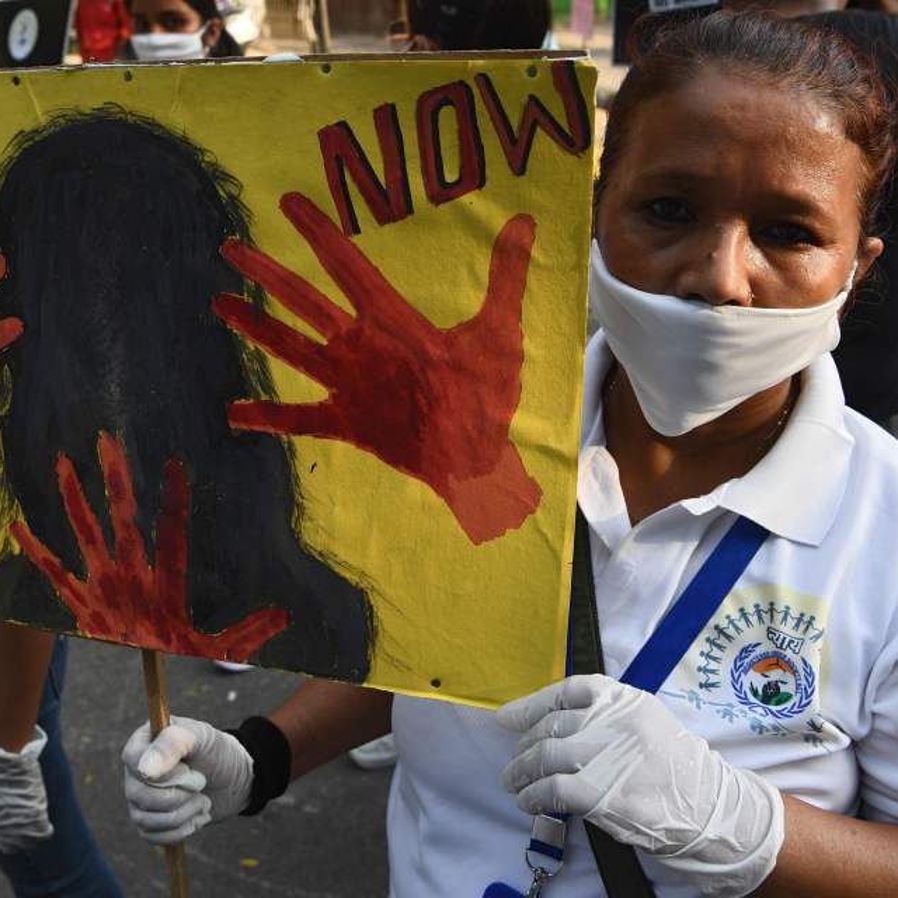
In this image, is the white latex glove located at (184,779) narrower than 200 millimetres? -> Yes
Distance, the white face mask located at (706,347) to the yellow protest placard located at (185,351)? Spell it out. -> Three hundred thirty-three millimetres
